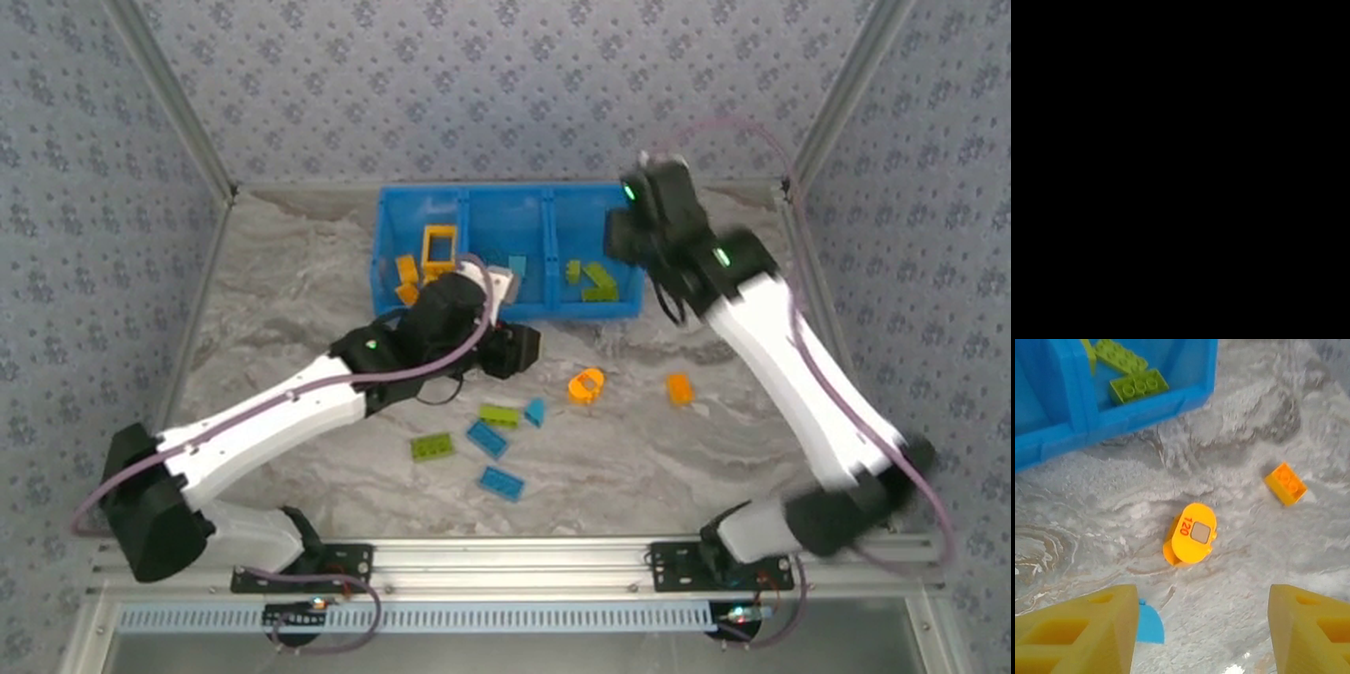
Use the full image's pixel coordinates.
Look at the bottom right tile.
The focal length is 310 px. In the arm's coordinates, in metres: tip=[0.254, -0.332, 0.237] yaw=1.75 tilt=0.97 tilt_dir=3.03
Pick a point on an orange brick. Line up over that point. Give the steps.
Orange brick: pixel (1285, 483)
Going straight down, the gripper lands at: (1106, 625)
Offset right in the picture ≈ 0.195 m
Offset up in the picture ≈ 0.169 m
Picture right, in the arm's axes = (cos(yaw), sin(yaw)) = (cos(1.75), sin(1.75)) = (-0.178, 0.984)
Picture up, in the arm's axes = (-sin(yaw), cos(yaw)) = (-0.984, -0.178)
Move = offset right × picture right + offset up × picture up = 0.195 × (-0.178, 0.984) + 0.169 × (-0.984, -0.178) = (-0.201, 0.162) m
Goal = tip + move = (0.254, -0.332) + (-0.201, 0.162) = (0.053, -0.170) m
Distance to move = √((-0.201)² + 0.162²) = 0.258 m
Lined up before the move (within 0.02 m)? 0.258 ≥ 0.02, so no
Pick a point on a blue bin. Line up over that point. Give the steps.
Blue bin: pixel (1172, 403)
Going straight down, the gripper lands at: (1106, 625)
Offset right in the picture ≈ 0.031 m
Offset up in the picture ≈ 0.215 m
Picture right, in the arm's axes = (cos(yaw), sin(yaw)) = (cos(1.75), sin(1.75)) = (-0.178, 0.984)
Picture up, in the arm's axes = (-sin(yaw), cos(yaw)) = (-0.984, -0.178)
Move = offset right × picture right + offset up × picture up = 0.031 × (-0.178, 0.984) + 0.215 × (-0.984, -0.178) = (-0.217, -0.008) m
Goal = tip + move = (0.254, -0.332) + (-0.217, -0.008) = (0.037, -0.340) m
Distance to move = √((-0.217)² + (-0.008)²) = 0.217 m
Lined up before the move (within 0.02 m)? 0.217 ≥ 0.02, so no
